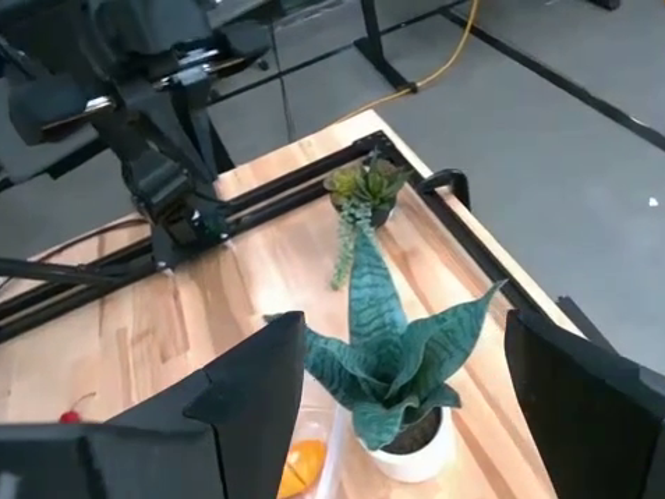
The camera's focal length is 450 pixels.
Q: Would moving the gripper left in the camera's view bring it closer to the orange toy fruit near (306,459)?
A: yes
Q: Suppose a robot labels objects in order along a horizontal pass, and the orange toy fruit near (306,459) gets an earlier label than the green plant near (425,347). Did it start at the right or left?
A: left
